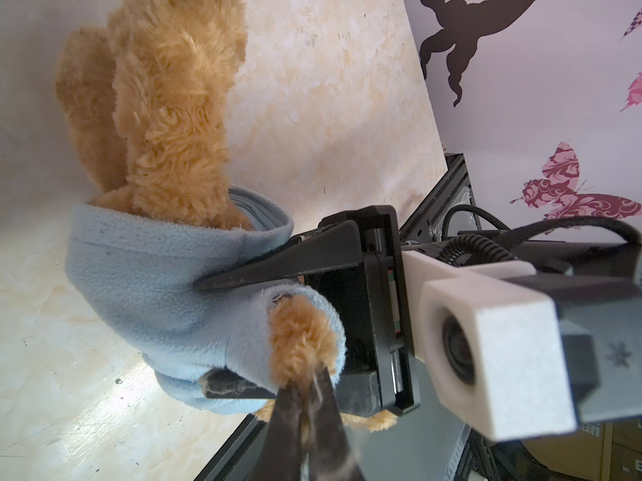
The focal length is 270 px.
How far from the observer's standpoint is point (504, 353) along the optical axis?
0.216ft

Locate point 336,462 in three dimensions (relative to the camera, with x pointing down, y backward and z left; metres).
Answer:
(0.042, -0.057, -0.003)

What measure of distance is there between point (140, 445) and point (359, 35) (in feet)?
1.699

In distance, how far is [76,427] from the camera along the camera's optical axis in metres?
0.188

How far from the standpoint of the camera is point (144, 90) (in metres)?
0.099

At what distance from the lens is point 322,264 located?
4.95 inches

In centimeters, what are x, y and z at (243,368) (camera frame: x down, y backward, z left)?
(4.6, -10.3, 3.0)

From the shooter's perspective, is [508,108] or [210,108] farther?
[508,108]

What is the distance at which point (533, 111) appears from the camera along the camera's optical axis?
1.679 feet

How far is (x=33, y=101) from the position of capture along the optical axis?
0.166 metres

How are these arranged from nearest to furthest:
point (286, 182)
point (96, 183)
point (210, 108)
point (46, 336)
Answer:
point (210, 108)
point (96, 183)
point (46, 336)
point (286, 182)

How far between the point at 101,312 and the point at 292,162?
0.243m

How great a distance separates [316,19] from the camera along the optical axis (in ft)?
1.096

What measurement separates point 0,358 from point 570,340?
285 millimetres

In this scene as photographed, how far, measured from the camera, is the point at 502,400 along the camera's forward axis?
0.215ft

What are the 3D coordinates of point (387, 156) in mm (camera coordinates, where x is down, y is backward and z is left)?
(-128, -439, -105)

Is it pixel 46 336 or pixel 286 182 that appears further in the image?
pixel 286 182

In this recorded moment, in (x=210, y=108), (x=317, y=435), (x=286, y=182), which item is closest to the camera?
(x=317, y=435)

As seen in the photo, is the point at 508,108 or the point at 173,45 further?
the point at 508,108

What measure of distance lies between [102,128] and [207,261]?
0.302ft

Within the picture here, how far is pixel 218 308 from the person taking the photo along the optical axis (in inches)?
4.66

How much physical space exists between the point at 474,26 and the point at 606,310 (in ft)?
1.987

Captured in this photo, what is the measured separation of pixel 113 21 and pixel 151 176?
5.9 cm
